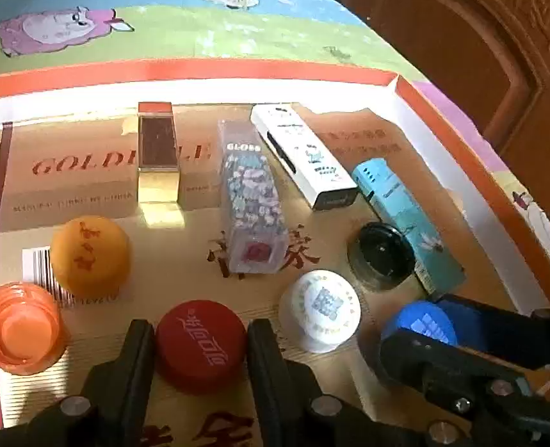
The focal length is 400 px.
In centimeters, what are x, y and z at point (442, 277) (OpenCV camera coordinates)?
(8.0, 2.5, 17.2)

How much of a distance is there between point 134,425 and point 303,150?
15.5cm

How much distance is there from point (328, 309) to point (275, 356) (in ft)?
0.147

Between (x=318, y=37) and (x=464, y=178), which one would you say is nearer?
(x=464, y=178)

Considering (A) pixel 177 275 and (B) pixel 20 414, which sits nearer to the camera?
(B) pixel 20 414

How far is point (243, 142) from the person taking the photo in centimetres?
17.8

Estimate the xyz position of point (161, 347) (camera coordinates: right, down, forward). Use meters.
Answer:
(-0.034, 0.038, 0.113)

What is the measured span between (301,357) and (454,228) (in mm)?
131

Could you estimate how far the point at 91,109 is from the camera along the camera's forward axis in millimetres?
195

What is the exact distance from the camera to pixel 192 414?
0.382 ft

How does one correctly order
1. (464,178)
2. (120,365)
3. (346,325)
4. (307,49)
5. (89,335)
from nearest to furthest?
(120,365), (89,335), (346,325), (464,178), (307,49)

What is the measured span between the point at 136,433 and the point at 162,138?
12.9cm

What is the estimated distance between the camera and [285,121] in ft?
0.710

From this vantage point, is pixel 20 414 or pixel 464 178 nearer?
pixel 20 414

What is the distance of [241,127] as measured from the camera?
0.624 ft

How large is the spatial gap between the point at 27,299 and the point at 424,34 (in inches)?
32.70

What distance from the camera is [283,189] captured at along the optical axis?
7.47 inches

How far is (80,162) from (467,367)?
0.183 m

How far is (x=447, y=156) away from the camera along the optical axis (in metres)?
0.240

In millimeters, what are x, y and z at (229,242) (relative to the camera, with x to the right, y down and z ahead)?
(-17, 7, 144)

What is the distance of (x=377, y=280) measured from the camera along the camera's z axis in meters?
0.164

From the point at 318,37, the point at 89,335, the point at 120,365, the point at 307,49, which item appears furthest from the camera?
the point at 318,37

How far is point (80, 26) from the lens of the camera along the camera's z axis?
0.276 metres
